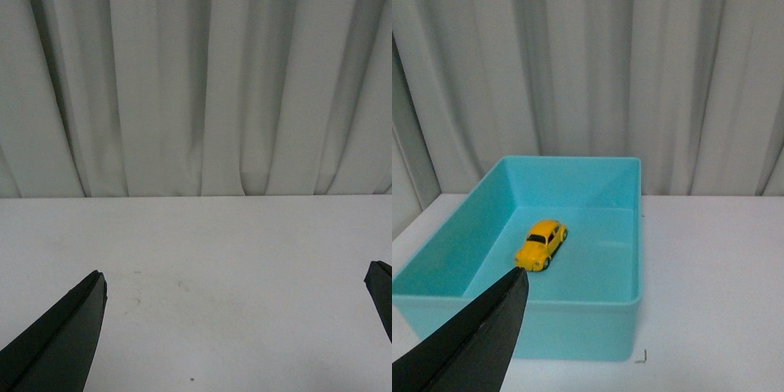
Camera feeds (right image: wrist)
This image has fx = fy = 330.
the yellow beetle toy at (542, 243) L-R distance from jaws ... left 124 millimeters
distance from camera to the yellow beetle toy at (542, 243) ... 455 millimeters
